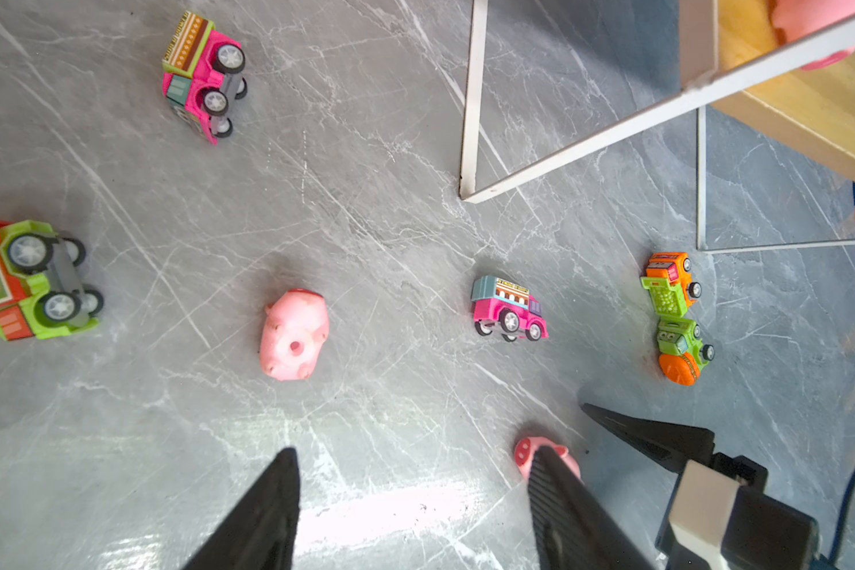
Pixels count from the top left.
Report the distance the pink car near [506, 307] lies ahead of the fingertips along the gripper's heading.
5.7 inches
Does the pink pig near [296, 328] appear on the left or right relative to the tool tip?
left
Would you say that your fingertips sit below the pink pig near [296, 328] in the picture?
yes
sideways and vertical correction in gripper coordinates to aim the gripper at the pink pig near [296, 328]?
left: 2.3 inches, then down: 1.2 inches
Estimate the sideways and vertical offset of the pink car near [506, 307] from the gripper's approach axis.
right: 2.3 inches, then down: 2.2 inches
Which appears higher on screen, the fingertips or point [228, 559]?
the fingertips
